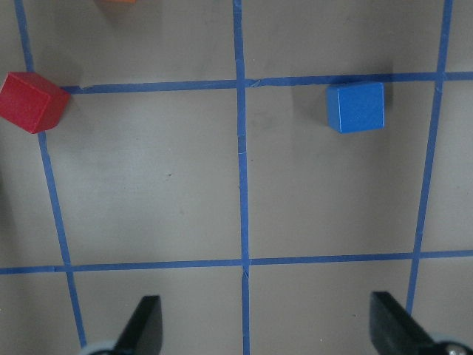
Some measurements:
how much sideways and how much vertical for the gripper to target the blue block near (x=355, y=105)
(Unit: inches)
4.5 in right / 4.6 in up

Looking at this wrist-camera photo, should the end effector go up or down to be pointed right at the red block near (x=33, y=103)?
up

how far is the red block near (x=33, y=103) in front of gripper along the direction its pointing
(Unit: inches)
around 8.5 in

How far across, left or right, is the red block near (x=33, y=103) from the jaws in inches?
9.1 in left

Is the blue block near (x=355, y=105) still farther away than 4 in along the line the tool tip is pointing?
yes

